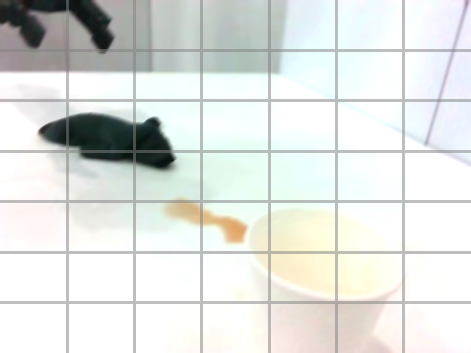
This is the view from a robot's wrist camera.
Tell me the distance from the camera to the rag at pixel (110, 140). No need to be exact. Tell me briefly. I'd estimate 43 cm.
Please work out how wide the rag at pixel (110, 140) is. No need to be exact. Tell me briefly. Close to 5 cm.
